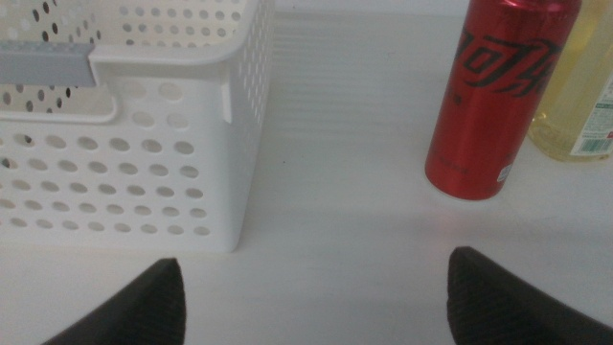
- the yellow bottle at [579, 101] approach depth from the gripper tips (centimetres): 22
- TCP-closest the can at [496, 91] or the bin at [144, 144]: bin
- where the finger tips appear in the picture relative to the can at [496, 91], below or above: below
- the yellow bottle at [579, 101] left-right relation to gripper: right
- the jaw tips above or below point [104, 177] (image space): below
